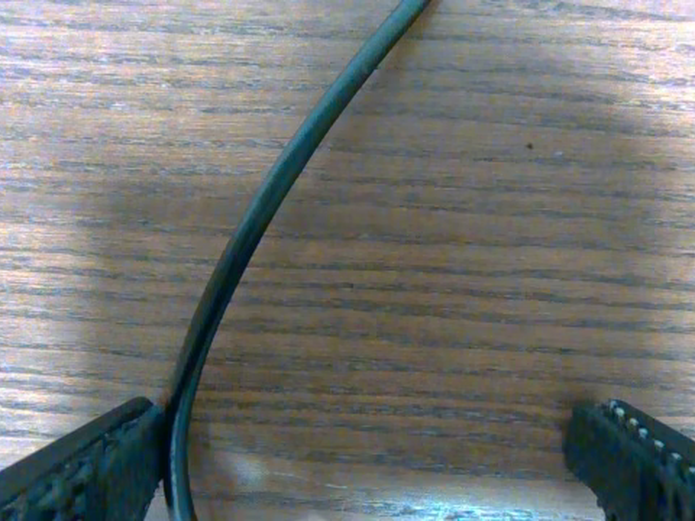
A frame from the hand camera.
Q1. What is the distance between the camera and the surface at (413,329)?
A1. 9.8cm

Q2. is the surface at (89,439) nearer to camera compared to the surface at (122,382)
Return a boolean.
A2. true

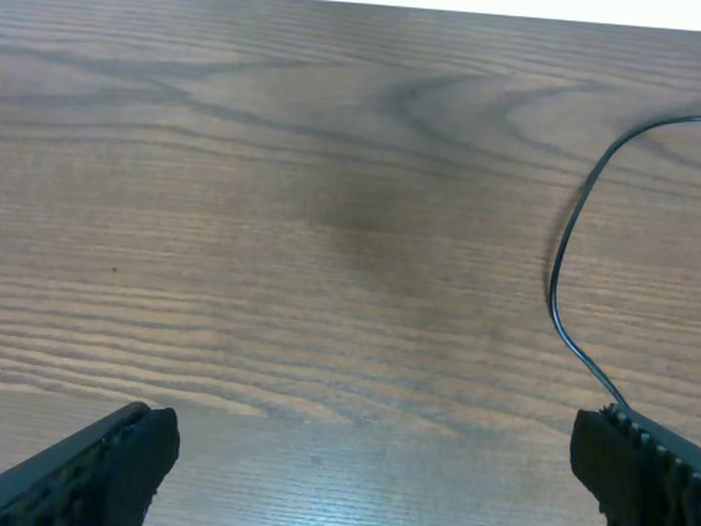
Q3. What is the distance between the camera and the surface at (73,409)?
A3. 34.2cm

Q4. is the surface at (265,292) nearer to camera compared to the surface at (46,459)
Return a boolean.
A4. false

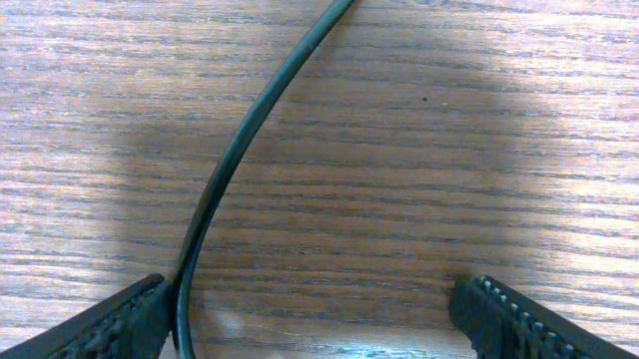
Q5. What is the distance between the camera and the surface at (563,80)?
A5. 9.8cm

